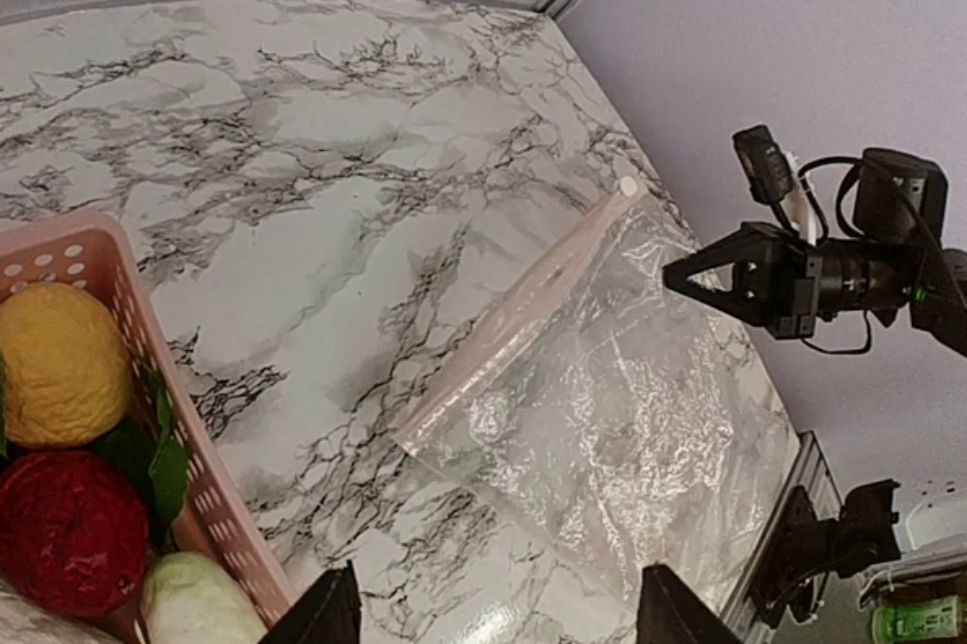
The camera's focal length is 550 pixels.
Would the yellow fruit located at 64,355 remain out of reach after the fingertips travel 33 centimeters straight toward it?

no

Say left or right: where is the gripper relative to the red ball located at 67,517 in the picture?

right

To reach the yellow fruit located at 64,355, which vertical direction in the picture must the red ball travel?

up

